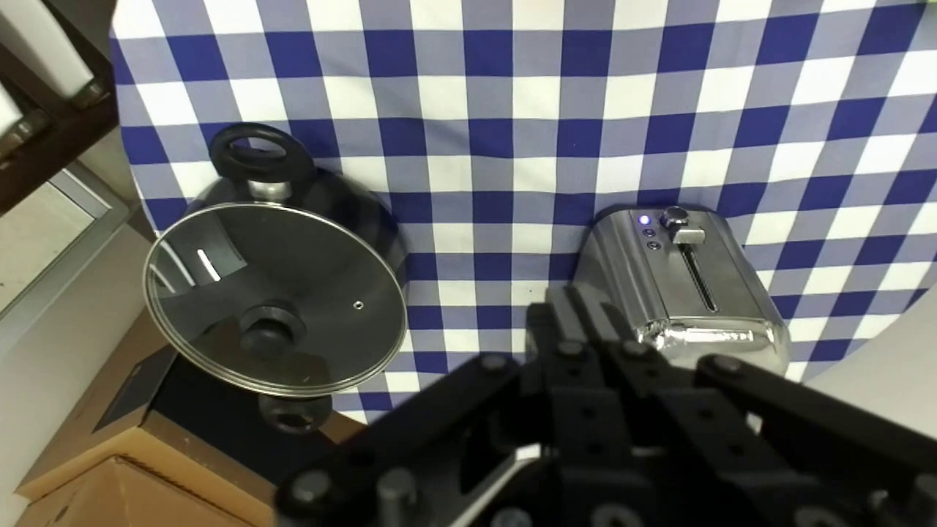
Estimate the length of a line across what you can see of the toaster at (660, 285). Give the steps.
Physical size ≈ 20.5 cm
Edge pixels: (573, 280), (767, 292)
Apparent size = sqrt((767 - 573)^2 + (292 - 280)^2) = 194 px
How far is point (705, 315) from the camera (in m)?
0.439
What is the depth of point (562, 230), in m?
0.598
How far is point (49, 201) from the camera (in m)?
1.404
